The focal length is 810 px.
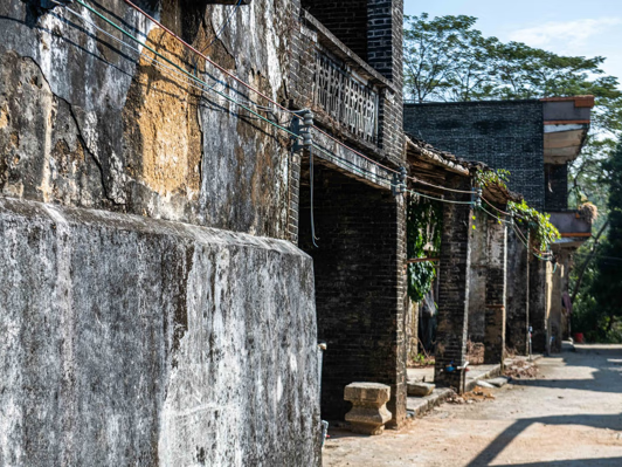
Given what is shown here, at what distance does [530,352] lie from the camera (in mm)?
21733

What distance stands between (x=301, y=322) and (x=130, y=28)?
2.60 metres

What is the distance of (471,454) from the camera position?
8690 mm

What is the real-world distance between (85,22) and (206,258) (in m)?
1.48

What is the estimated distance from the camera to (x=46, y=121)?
3550 millimetres

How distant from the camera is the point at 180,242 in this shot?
14.4 feet

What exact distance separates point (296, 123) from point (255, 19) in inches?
40.5

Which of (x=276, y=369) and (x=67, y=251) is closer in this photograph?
(x=67, y=251)

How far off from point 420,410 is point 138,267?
794 centimetres

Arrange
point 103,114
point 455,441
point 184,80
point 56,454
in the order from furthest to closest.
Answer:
point 455,441 > point 184,80 > point 103,114 > point 56,454

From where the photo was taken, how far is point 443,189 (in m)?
12.4

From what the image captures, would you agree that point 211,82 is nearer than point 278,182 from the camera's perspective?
Yes

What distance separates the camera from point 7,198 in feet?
10.8

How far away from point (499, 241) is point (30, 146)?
51.3ft

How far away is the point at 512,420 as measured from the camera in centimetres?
1119

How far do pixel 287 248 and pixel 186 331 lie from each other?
68.6 inches

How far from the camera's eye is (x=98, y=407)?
3.64 m

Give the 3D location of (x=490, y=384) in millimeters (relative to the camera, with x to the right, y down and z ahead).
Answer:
(3377, 2838, 15319)

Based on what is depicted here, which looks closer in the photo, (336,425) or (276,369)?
(276,369)

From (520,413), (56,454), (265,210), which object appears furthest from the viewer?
(520,413)

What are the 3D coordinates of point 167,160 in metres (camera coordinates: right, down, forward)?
(-0.80, -0.40, 4.55)

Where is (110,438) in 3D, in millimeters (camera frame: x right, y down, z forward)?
(-914, 932, 3716)

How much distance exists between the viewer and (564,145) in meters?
27.4
